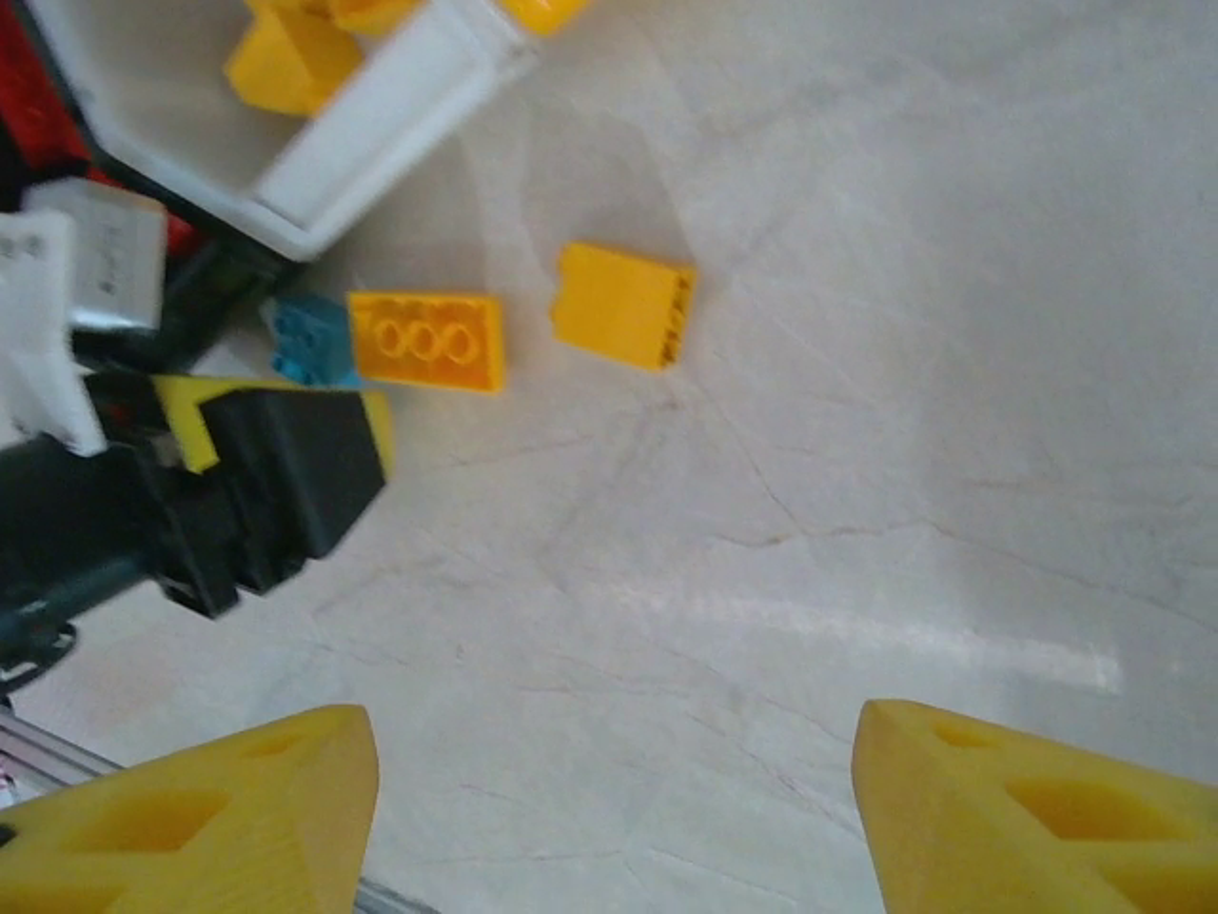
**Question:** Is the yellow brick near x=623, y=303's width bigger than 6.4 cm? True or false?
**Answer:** False.

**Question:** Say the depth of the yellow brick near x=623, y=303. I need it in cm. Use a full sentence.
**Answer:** Seen from the camera, the yellow brick near x=623, y=303 lies at a depth of 22.5 cm.

